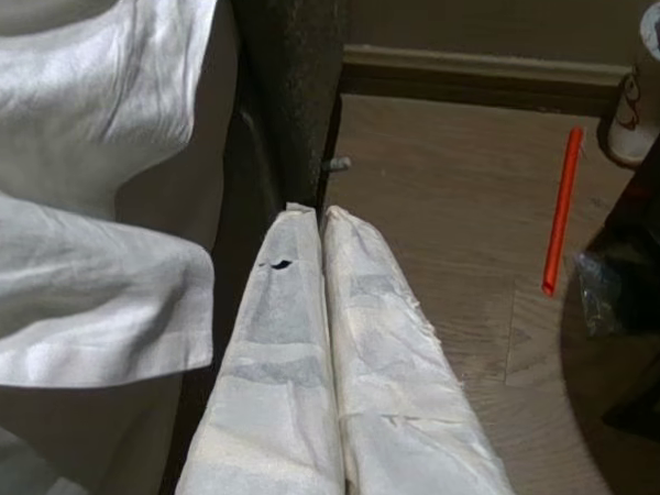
What is the range offset of the surface at (561, 365) behind the surface at (135, 201)?
=> About 17.6 in.
Could you estimate how far the orange stick near (560, 207) is from the camera?
=> About 35.4 in.
the depth at the surface at (501, 392)?
=> About 30.8 in.
which one is more distant the surface at (525, 220) or the surface at (308, 152)
=> The surface at (525, 220).
Along the viewing direction, how far away is the surface at (606, 165)?
=> About 36.4 in.
What's the depth of the surface at (657, 413) in this frame?
=> About 30.4 in.
